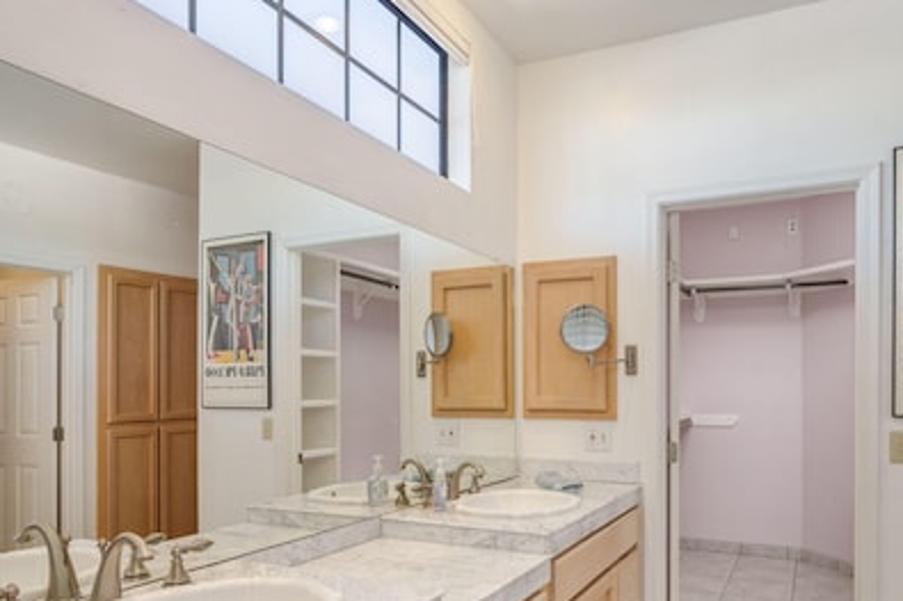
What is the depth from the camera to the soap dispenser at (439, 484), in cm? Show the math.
Edges: (440, 457), (440, 511)
Physical size across the view ≈ 18.4 cm
Size in the image = 511 - 457 = 54 px
Focal length ≈ 650 px
Distance from the camera = focal length × physical size / size in the image = 650 × 18.4 / 54 = 221.5 cm
